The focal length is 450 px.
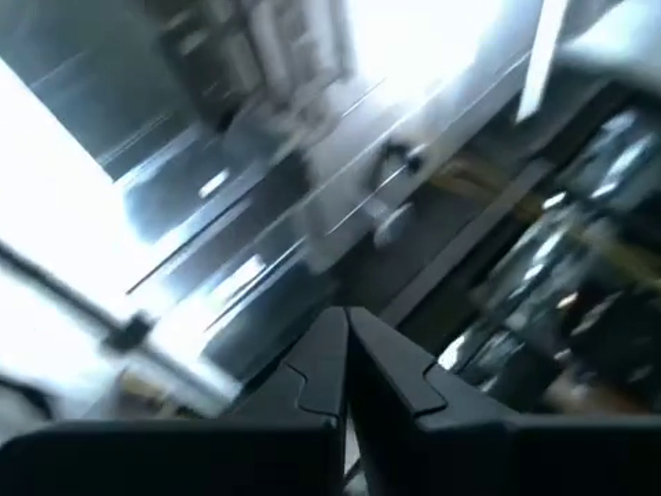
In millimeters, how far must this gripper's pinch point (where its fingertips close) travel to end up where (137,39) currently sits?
2003

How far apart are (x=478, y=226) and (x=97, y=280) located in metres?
2.44

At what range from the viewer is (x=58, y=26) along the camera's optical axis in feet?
5.18

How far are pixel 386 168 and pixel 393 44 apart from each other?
0.77 metres

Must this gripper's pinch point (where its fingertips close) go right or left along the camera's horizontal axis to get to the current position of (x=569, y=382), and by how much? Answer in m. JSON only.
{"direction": "right", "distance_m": 1.184}

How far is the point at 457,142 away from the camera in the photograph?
3261 mm

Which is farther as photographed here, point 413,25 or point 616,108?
point 616,108

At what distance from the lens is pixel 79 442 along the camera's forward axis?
0.111 ft

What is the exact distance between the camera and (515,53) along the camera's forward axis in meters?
3.18

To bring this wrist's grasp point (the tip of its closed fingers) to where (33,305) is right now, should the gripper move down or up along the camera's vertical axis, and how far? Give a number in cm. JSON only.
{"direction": "down", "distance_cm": 21.5}

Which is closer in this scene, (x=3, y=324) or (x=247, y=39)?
(x=3, y=324)

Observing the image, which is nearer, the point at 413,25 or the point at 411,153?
the point at 413,25

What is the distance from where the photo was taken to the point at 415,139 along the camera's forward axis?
299.9 cm

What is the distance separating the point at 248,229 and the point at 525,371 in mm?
1918

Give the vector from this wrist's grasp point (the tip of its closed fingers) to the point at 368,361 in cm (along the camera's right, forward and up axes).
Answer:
(0.2, -2.8, -0.2)

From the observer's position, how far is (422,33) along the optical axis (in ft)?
8.50

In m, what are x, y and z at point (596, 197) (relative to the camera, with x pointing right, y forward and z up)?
(1.834, 3.162, 0.347)

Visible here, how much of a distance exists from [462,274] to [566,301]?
66.0cm

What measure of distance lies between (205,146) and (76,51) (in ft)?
2.21

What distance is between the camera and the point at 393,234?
326.9 cm

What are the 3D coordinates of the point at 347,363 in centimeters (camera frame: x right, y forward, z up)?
(0.3, 8.0, -2.0)

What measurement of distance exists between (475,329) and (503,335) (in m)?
0.17

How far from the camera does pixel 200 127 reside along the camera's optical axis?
2.10 meters

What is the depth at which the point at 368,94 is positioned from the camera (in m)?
2.58

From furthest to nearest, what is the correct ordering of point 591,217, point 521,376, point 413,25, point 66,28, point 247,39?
point 591,217 → point 521,376 → point 413,25 → point 247,39 → point 66,28

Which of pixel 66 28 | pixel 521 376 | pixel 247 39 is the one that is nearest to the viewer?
pixel 66 28

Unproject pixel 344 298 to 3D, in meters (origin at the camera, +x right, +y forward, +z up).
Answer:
(0.098, 3.140, -0.351)
